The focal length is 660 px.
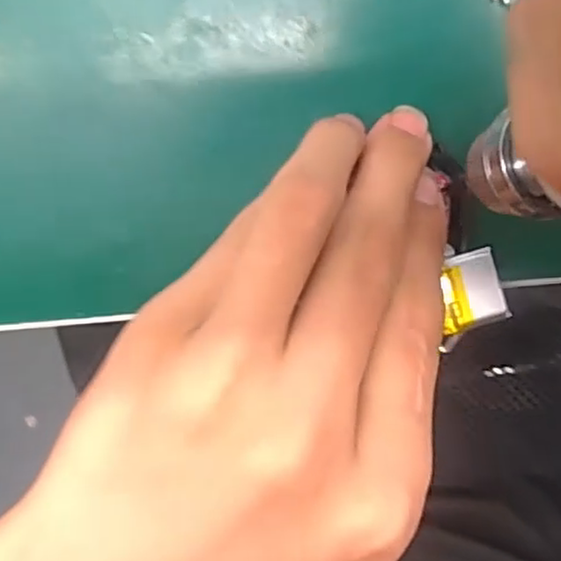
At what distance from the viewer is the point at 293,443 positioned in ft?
0.426

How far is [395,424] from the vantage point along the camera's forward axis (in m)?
0.141

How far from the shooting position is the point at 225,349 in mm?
137

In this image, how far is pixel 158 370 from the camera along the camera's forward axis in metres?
0.141

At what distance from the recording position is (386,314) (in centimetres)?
15.0

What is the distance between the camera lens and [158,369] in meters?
0.141

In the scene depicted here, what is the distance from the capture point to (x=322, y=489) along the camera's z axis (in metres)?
0.131

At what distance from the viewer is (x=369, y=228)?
0.498 feet

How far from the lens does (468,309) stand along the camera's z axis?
18.1 cm
